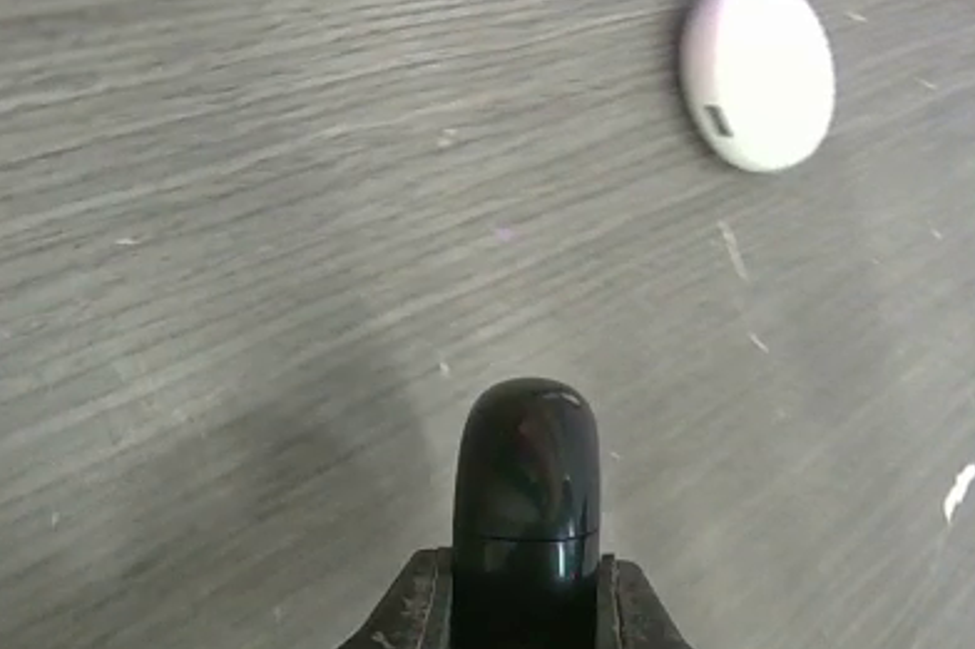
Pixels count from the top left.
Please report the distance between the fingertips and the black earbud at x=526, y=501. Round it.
0.03 m
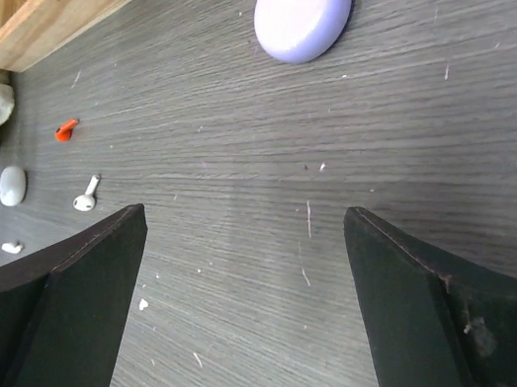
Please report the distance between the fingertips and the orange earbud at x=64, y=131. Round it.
0.29 m
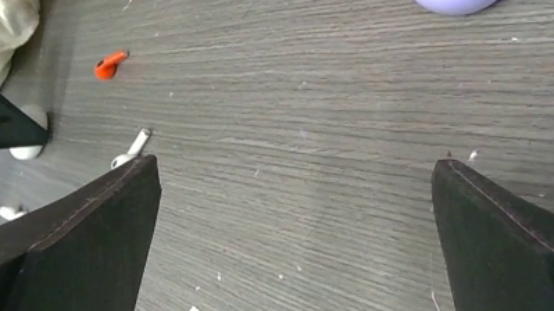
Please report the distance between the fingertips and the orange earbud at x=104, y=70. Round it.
0.29 m
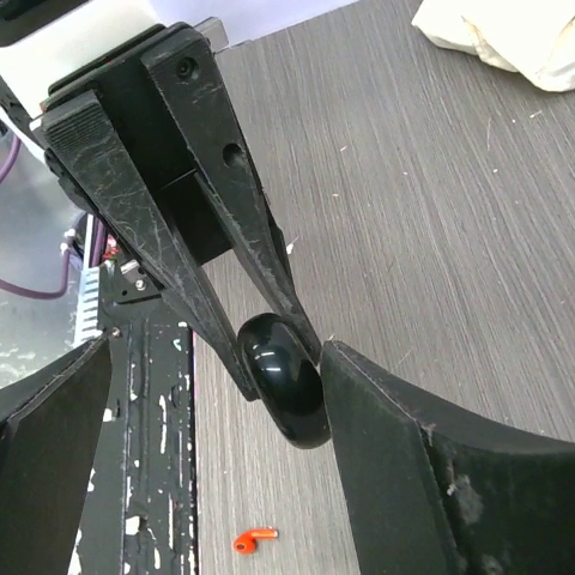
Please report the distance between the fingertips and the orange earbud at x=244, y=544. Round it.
0.25 m
